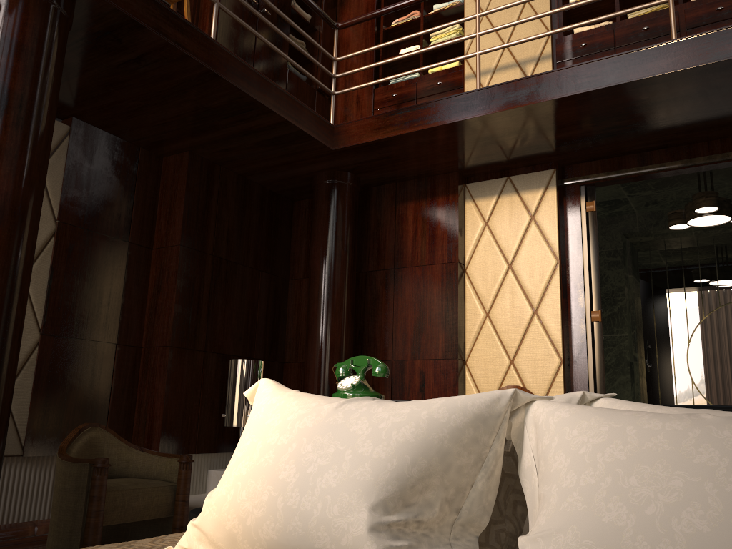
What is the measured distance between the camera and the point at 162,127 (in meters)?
3.64

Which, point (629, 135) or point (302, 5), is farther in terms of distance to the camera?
point (302, 5)

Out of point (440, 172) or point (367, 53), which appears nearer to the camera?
point (440, 172)

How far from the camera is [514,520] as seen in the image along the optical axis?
969mm

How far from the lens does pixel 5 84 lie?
229 centimetres

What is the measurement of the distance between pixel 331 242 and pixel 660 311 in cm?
289

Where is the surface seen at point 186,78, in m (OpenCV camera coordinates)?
(-0.88, -0.96, 3.10)

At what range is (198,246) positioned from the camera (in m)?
3.93

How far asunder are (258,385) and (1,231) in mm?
1513

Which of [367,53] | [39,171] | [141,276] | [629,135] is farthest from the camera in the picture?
[367,53]

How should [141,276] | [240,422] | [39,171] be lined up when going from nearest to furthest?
[240,422] → [39,171] → [141,276]

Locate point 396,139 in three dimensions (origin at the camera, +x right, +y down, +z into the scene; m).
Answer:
(0.18, -0.79, 3.69)

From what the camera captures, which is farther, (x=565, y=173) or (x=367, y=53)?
(x=367, y=53)

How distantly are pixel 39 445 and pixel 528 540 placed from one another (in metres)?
3.16

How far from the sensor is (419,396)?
12.9ft

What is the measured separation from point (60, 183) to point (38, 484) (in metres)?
1.58

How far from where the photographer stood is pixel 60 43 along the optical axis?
8.12 ft

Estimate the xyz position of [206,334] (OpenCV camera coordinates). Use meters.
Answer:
(-0.99, 0.37, 3.93)

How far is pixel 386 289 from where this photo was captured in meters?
4.23

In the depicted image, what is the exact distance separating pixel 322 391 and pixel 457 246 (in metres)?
1.24

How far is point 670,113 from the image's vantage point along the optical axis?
328cm

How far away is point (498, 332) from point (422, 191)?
108cm

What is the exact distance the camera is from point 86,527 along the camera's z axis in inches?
98.7
